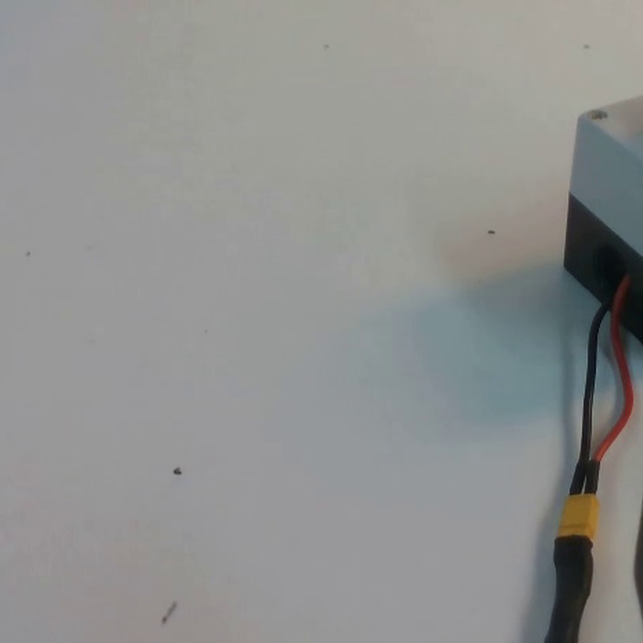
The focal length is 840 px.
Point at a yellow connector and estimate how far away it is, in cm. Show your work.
Pixel: (580, 520)
Endpoints: (562, 514), (597, 518)
Size in pixels = √((597 − 562)² + (518 − 514)²) = 35 px
Actual size ≈ 1.0 cm
Distance = focal length × actual size ÷ size in pixels = 840 × 1.0 ÷ 35 = 24.0 cm
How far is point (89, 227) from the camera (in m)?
0.39
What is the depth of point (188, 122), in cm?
46.3
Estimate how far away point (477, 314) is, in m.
0.32
